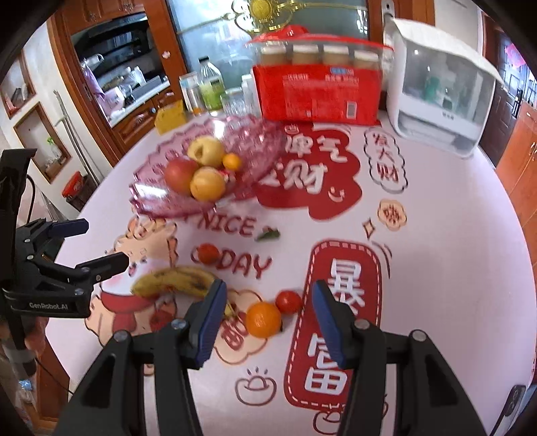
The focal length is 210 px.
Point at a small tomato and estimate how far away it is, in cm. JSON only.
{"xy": [289, 302], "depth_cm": 20.5}
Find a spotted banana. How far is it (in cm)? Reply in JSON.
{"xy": [175, 280], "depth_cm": 22.3}
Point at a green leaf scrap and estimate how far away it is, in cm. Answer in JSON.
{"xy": [267, 235], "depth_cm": 28.0}
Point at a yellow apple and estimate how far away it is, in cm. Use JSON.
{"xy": [205, 151], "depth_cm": 33.1}
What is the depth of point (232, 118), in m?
0.37
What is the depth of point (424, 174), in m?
0.31
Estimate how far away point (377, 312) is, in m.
0.20
